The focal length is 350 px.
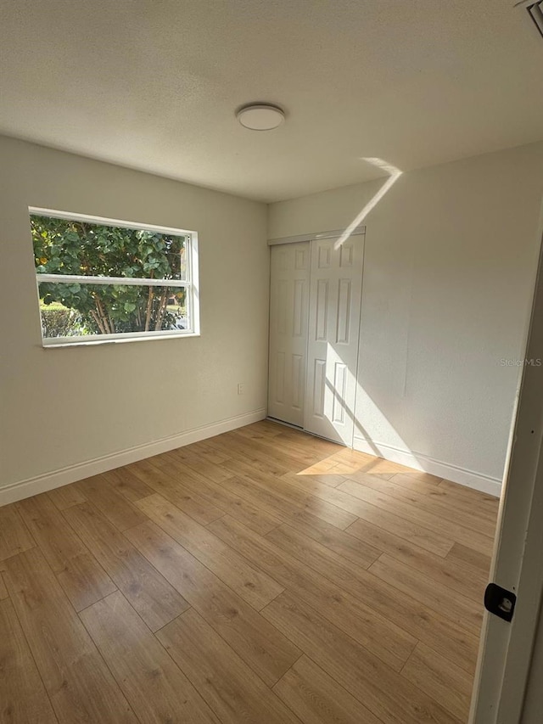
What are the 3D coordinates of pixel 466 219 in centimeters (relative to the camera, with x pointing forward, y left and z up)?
(262, -144, 106)

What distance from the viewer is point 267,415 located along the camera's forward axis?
4.42 metres

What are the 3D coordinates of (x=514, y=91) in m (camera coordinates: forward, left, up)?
(1.72, -1.18, 1.32)

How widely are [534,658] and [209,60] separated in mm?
2119

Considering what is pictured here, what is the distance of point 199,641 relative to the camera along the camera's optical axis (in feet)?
5.04

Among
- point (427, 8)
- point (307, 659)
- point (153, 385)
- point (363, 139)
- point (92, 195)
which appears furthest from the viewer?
point (153, 385)

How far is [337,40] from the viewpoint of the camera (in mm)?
1395

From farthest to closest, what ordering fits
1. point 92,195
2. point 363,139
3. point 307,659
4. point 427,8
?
point 92,195 > point 363,139 > point 307,659 > point 427,8

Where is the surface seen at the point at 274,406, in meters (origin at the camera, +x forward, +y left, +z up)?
(4.30, -0.04, -0.54)

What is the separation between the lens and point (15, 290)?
2.42 m

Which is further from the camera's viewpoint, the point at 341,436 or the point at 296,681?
the point at 341,436

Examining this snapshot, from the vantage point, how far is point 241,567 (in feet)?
6.43

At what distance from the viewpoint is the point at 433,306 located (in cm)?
284

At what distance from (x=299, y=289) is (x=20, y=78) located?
270cm

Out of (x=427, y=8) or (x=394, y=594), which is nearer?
(x=427, y=8)

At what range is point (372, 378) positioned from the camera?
3.27 metres

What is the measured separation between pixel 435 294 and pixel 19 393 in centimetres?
320

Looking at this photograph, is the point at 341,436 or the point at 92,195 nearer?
the point at 92,195

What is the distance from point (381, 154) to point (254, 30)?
1.45 meters

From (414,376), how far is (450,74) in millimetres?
2046

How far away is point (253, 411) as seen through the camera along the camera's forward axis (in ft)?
13.9

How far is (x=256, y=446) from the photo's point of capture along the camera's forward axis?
3.60m

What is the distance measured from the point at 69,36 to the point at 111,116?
631mm
